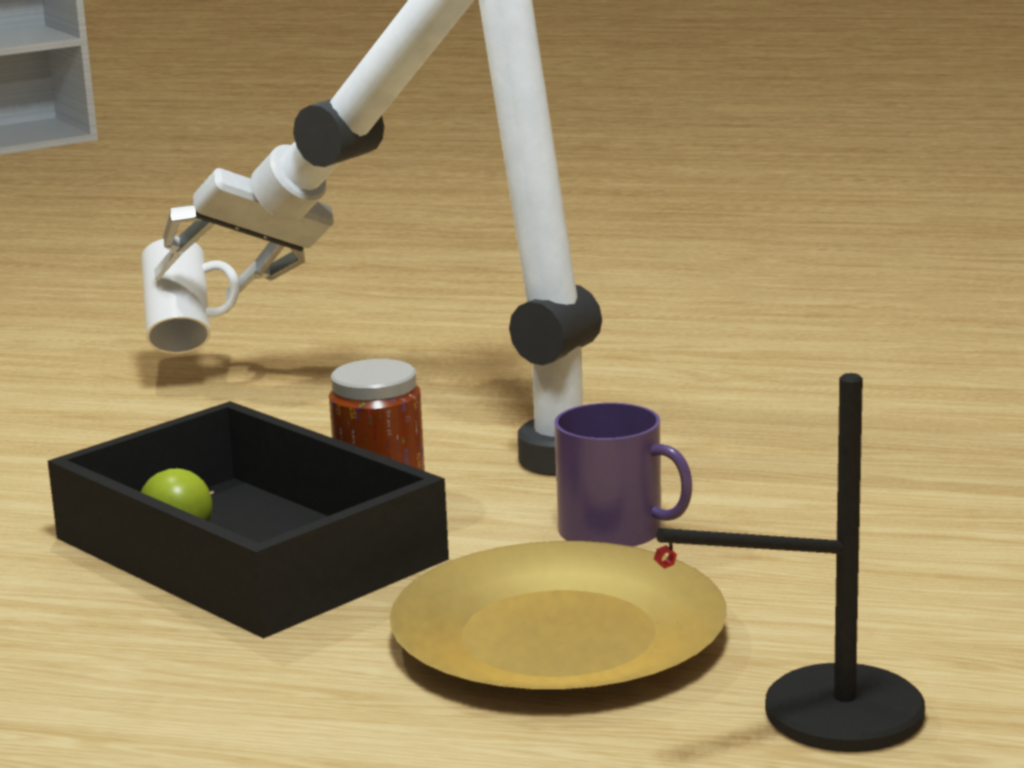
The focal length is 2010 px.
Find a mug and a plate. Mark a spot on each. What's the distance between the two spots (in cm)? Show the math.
Mug: pixel (613, 474), depth: about 170.2 cm
Plate: pixel (557, 615), depth: about 159.8 cm
Offset across the image: about 11.8 cm
Depth offset = 170.2 - 159.8 = 10.4 cm
Total distance = sqrt(offset across the image^2 + depth offset^2) = sqrt(11.8^2 + 10.4^2) = 15.7 cm
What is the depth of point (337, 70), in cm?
392.8
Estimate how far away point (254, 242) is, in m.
2.728
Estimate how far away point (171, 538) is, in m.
1.649
